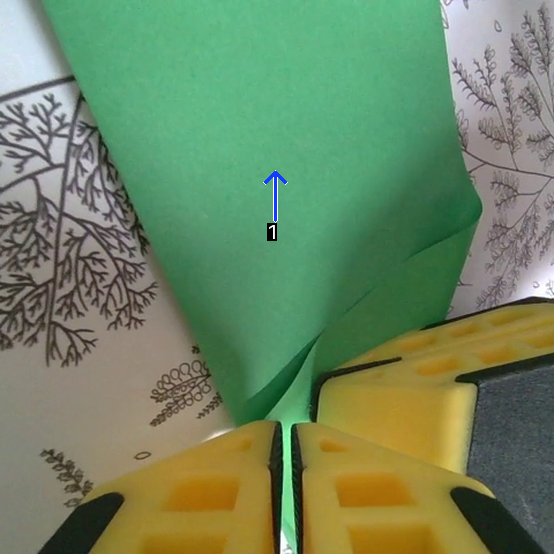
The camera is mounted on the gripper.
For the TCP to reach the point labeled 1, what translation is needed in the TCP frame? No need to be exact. left 0 centimeters, then up 5 centimeters, then forward 3 centimeters
